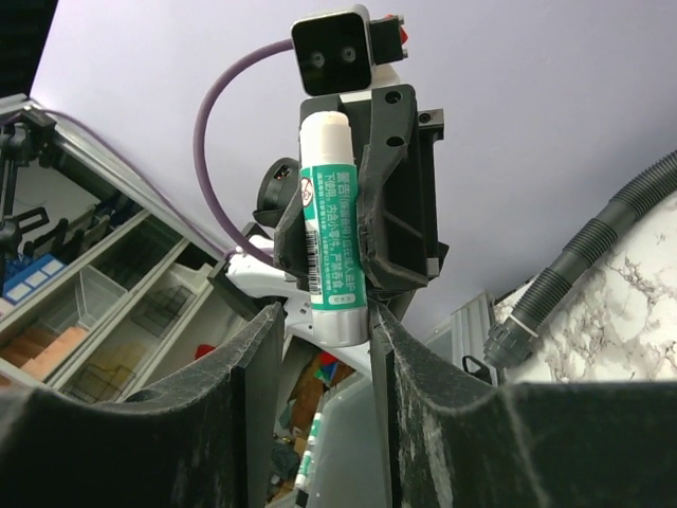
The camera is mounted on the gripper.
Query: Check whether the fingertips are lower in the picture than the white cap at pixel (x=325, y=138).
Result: Yes.
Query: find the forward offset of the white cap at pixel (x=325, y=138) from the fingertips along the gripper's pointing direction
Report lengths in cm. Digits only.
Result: 3.5
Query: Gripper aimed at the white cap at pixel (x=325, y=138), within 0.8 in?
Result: No.
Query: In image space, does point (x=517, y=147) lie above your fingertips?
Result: Yes.
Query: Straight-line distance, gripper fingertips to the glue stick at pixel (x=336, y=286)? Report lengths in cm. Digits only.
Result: 1.9
